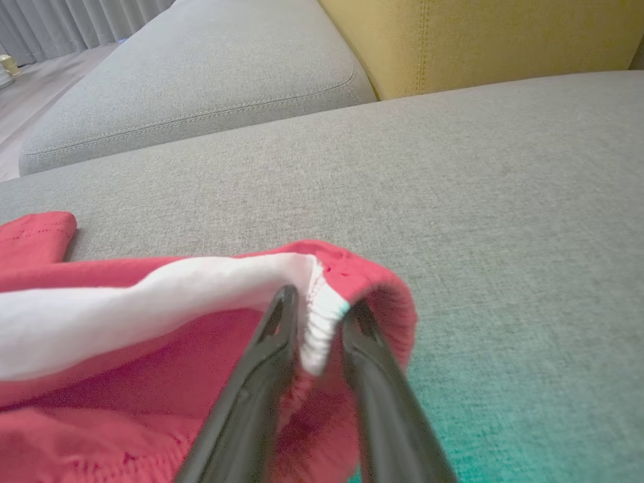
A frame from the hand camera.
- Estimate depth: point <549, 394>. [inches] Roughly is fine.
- The depth is 4 inches.
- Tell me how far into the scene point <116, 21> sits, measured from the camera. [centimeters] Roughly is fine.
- Approximately 296 centimeters.
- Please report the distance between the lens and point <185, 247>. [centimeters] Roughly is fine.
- I'd say 17 centimeters.
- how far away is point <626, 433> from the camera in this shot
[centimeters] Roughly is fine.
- About 9 centimeters.
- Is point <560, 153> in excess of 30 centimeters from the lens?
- nope
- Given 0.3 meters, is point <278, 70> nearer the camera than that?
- nope
